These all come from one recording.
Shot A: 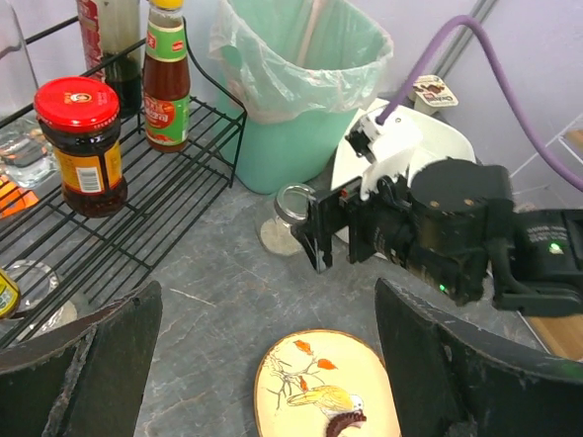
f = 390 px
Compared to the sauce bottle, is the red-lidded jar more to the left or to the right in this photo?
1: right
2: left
2

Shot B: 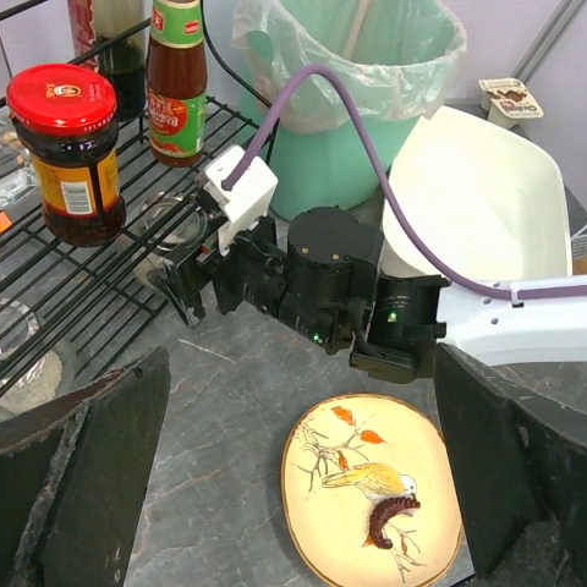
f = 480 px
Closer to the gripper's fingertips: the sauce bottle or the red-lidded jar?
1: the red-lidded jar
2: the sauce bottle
1

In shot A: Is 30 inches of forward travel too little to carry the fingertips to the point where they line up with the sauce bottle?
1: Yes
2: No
2

